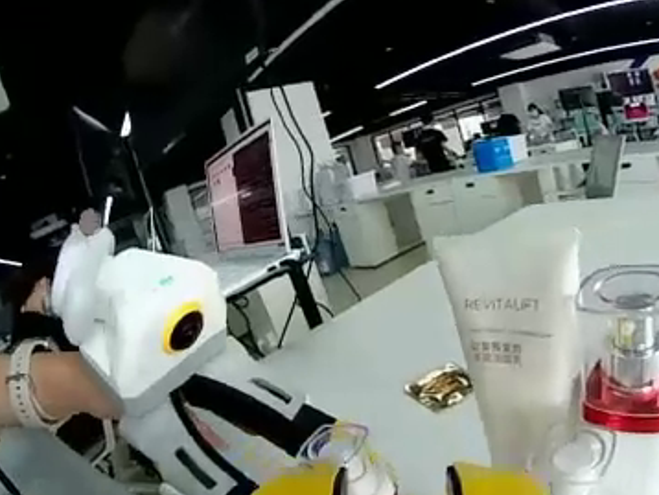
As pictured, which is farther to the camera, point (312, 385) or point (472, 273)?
point (312, 385)

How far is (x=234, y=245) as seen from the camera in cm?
82.5

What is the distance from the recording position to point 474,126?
5156mm

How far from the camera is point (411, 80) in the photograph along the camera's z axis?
5135mm

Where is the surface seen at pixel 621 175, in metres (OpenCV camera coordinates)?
(1.604, -0.465, 1.713)

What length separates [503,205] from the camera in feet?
8.532

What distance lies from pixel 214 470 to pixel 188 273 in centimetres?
9.4

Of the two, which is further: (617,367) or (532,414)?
(532,414)

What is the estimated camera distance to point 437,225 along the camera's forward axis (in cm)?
318.3

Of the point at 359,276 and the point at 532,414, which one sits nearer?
the point at 532,414

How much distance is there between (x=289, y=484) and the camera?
9.2 cm

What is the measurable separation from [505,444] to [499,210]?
276.8 centimetres

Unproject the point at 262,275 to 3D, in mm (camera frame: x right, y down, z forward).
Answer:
(-108, 42, 618)

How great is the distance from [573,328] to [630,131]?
5231 mm

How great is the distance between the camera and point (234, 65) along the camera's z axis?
1.675 feet

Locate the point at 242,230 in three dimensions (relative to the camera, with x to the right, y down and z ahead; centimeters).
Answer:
(-17.9, -3.6, 78.3)

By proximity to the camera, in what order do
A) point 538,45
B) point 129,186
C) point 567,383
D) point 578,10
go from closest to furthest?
point 567,383
point 129,186
point 578,10
point 538,45

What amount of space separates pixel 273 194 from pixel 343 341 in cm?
27.5

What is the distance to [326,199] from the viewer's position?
4.212m

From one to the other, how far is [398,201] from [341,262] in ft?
2.950

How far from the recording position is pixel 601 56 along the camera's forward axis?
12.943 ft

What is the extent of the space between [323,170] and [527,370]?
4.163m

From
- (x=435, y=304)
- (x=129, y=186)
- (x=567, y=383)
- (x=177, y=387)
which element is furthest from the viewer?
(x=129, y=186)
